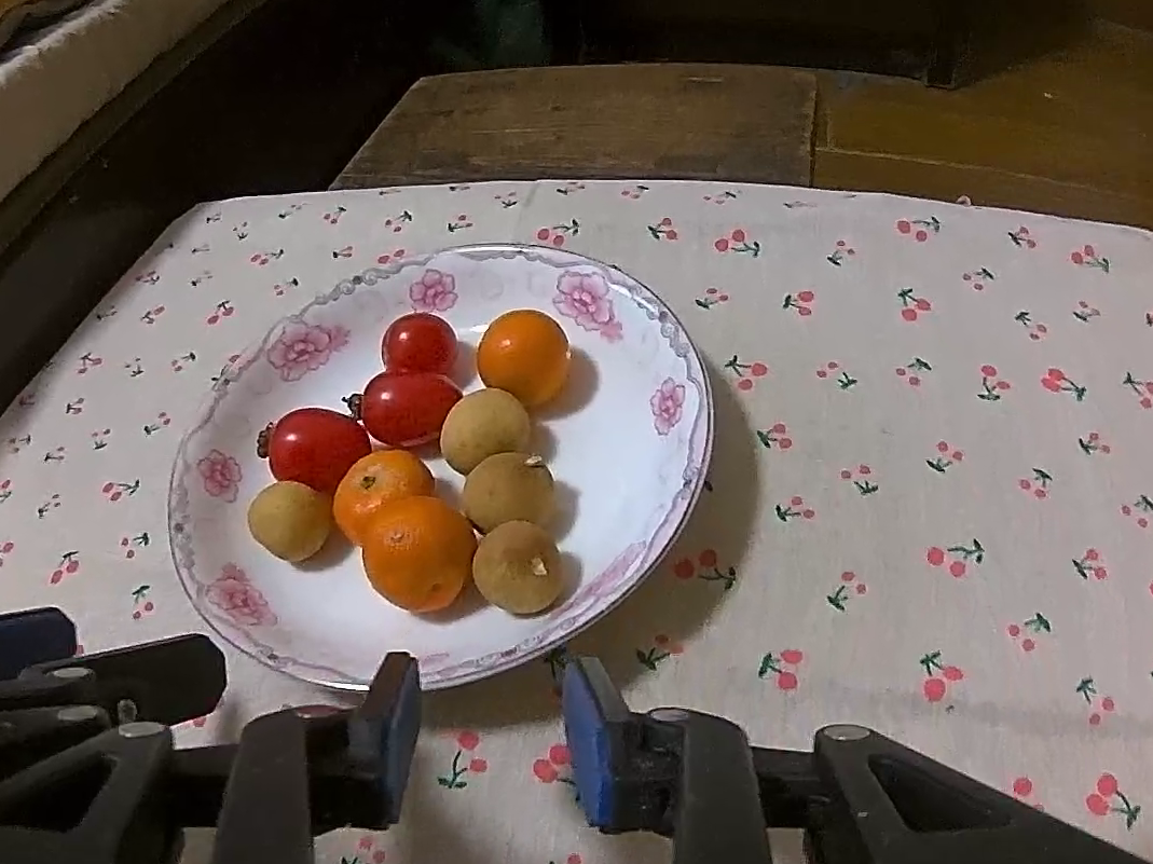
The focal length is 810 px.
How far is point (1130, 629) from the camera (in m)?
0.183
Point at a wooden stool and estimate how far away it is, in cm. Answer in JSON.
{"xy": [590, 118], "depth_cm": 43.2}
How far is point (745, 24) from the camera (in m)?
0.844
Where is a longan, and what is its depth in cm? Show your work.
Position in the image: (517, 565)
Edge pixels: (496, 527), (539, 613)
Span in pixels = sqrt((539 - 496)^2 + (613 - 527)^2) = 96 px
Actual span ≈ 2.7 cm
Distance from the camera = focal length * actual span / span in pixels = 810 * 2.7 / 96 = 22.8 cm
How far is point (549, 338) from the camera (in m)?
0.267
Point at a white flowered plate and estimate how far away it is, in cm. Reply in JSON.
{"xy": [633, 474], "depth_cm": 25.3}
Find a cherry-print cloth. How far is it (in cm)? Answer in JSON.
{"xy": [968, 495], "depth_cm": 22.7}
